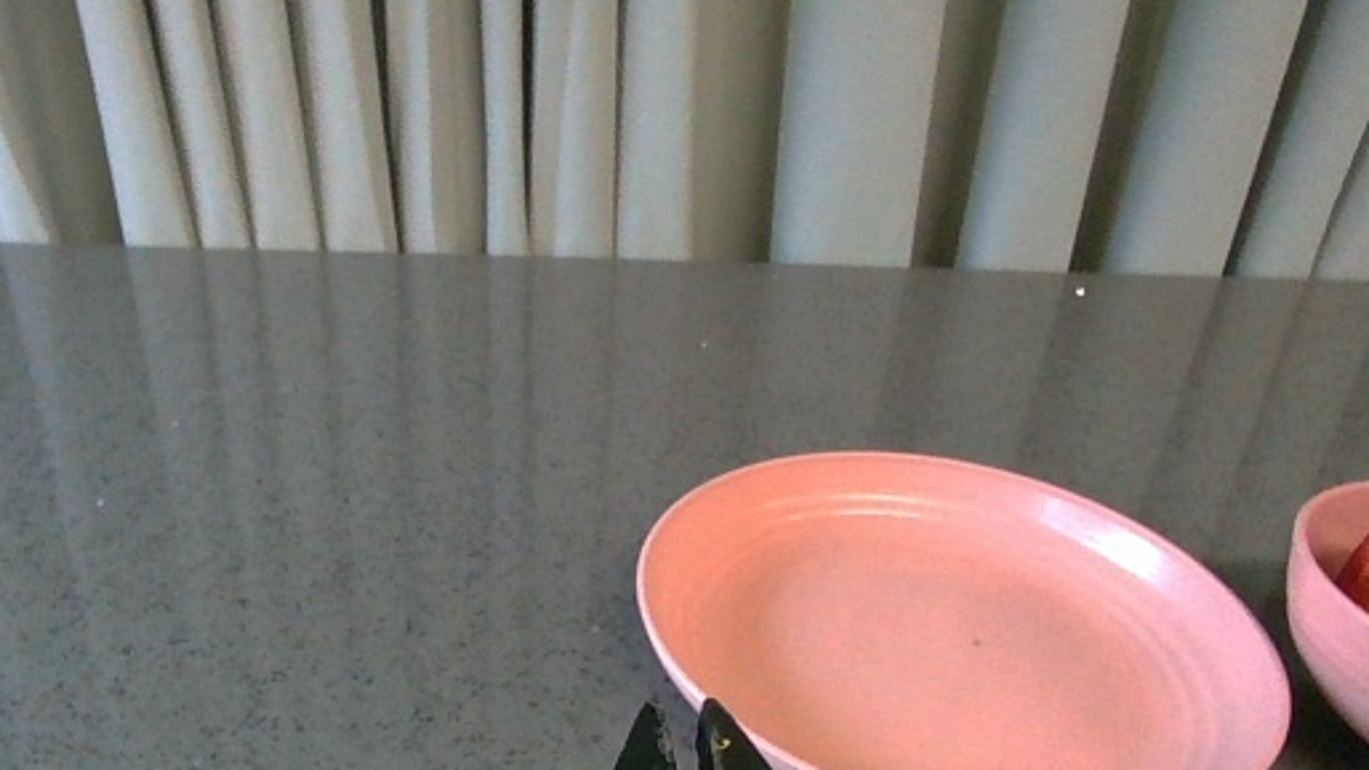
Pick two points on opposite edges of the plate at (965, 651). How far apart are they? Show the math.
True span ≈ 18.9 cm
Edges: (636, 572), (1285, 734)
Span in pixels = √((1285 - 636)² + (734 - 572)²) = 669 px
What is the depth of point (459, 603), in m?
0.382
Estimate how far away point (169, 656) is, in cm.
35.5
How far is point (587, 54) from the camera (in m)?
0.664
